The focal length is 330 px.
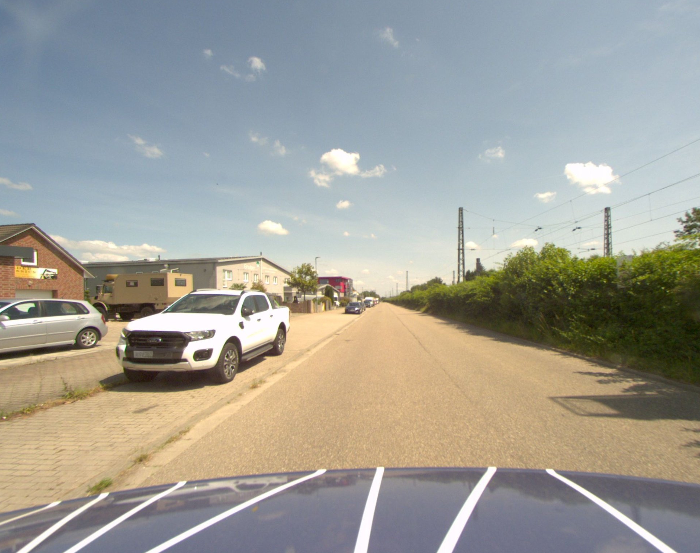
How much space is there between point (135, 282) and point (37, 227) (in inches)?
256

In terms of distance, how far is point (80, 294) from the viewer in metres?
26.1

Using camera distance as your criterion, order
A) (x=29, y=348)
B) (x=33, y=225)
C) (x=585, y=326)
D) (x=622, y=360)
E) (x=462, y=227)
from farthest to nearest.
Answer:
(x=462, y=227) > (x=33, y=225) > (x=29, y=348) > (x=585, y=326) > (x=622, y=360)

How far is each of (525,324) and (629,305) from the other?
4040 mm

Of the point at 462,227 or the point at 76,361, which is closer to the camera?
the point at 76,361

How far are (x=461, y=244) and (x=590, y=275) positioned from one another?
84.6 ft

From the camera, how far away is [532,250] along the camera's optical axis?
42.6 ft

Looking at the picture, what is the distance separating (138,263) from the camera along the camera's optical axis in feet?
144

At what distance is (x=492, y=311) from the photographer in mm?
14722

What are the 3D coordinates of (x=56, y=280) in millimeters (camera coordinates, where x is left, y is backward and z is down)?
(19841, -24733, 381)

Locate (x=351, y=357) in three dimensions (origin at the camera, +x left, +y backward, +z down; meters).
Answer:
(-0.10, -9.70, 2.41)

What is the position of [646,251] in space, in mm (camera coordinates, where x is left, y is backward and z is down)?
(-36635, -37607, -3146)

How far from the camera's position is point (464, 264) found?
110ft

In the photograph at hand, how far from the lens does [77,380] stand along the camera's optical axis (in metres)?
7.02

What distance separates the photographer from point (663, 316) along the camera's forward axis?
5961 mm

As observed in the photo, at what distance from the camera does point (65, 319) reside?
10.2m

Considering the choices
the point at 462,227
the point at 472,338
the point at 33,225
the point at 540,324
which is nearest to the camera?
the point at 540,324

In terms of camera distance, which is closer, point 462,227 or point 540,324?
point 540,324

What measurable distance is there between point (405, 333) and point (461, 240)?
2081cm

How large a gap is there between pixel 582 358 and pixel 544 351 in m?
1.52

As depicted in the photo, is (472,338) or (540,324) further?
(472,338)

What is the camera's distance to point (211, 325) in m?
6.54

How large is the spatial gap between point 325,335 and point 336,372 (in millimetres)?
8265
